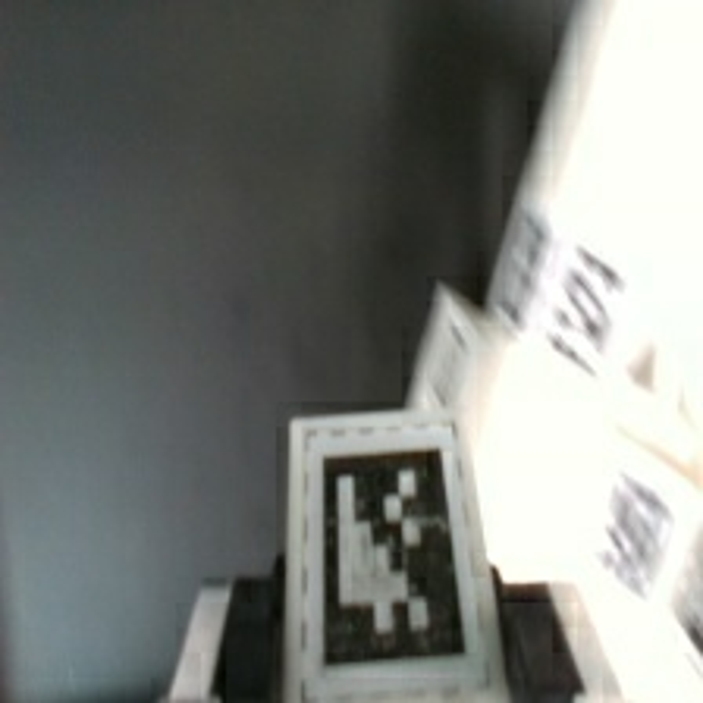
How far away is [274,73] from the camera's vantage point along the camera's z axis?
0.23 meters

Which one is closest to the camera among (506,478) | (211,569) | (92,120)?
(506,478)

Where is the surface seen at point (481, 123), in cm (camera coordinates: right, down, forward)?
(6.0, -6.0, 23.8)

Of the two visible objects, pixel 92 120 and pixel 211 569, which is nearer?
pixel 92 120

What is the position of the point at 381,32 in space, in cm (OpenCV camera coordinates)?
(1.2, -8.2, 23.2)

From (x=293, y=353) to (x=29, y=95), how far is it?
137 mm

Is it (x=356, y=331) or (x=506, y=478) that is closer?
(x=506, y=478)

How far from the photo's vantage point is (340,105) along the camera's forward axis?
235mm

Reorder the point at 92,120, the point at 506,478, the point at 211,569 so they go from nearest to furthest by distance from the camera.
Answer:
the point at 506,478
the point at 92,120
the point at 211,569

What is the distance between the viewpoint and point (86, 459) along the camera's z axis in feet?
0.82

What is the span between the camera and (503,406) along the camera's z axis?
6.32 inches

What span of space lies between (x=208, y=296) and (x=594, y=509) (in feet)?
0.57

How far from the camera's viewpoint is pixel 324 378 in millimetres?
250

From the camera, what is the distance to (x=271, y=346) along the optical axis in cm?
24.7

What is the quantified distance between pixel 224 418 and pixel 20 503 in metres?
0.11

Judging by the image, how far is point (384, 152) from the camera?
9.37 inches

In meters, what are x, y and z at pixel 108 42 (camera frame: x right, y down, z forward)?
(-0.113, -0.078, 0.227)

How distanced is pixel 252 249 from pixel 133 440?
0.268 feet

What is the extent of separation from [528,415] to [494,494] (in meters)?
0.02

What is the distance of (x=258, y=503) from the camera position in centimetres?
25.7

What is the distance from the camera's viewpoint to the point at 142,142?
0.762 ft

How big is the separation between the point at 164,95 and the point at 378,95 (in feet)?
0.33
